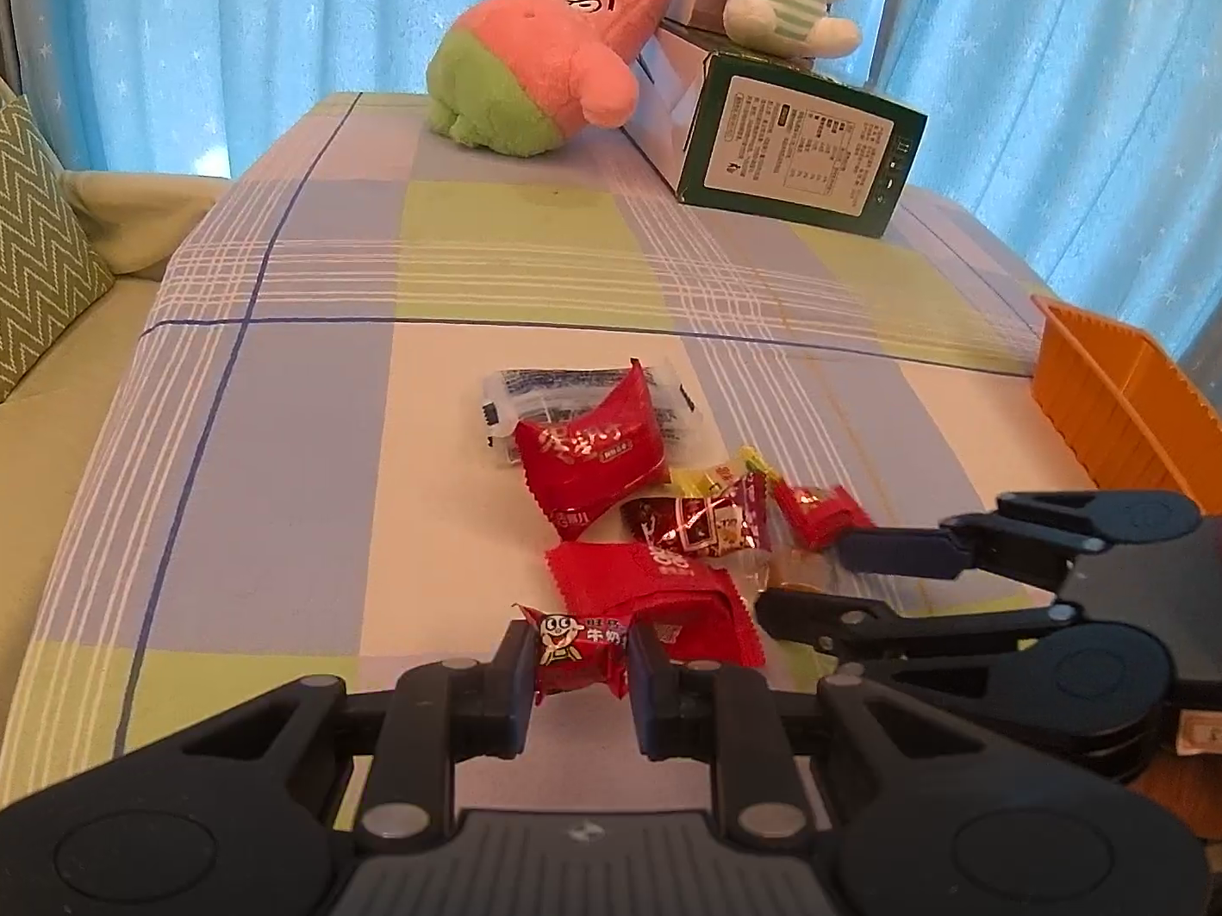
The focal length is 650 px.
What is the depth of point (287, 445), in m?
0.236
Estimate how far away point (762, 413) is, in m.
0.302
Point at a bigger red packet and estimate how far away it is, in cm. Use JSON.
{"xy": [699, 618], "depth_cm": 19.7}
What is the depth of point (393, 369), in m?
0.275
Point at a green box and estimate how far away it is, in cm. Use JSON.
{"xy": [738, 127], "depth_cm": 41.3}
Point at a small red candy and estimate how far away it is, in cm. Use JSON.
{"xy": [589, 462], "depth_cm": 21.1}
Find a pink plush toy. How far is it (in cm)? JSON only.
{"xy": [532, 65], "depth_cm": 40.4}
